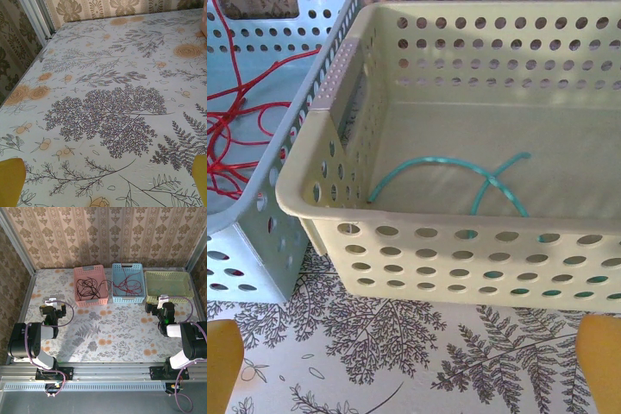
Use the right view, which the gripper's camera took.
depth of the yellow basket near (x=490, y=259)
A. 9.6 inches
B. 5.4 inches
B. 5.4 inches
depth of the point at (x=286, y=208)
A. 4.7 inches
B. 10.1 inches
A. 4.7 inches
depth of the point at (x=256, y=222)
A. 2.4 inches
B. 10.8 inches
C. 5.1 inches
C. 5.1 inches
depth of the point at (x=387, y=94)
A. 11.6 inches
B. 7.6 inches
A. 11.6 inches
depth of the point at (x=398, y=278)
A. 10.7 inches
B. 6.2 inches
B. 6.2 inches
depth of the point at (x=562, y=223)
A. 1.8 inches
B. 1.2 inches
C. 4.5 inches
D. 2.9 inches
C. 4.5 inches
